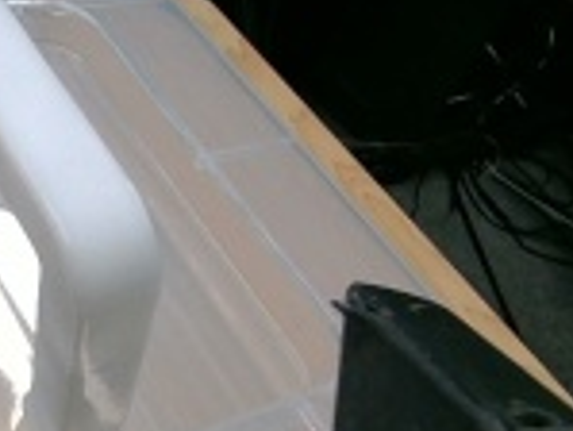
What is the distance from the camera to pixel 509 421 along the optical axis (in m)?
0.077

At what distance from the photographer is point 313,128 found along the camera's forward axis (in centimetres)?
57.3

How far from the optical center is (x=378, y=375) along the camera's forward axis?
96 mm

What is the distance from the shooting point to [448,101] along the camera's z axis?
1.711 metres

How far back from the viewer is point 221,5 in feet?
5.066

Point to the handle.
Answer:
[5, 144]

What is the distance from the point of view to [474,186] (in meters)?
1.901

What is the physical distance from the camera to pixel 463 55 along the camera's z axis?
161.7 cm
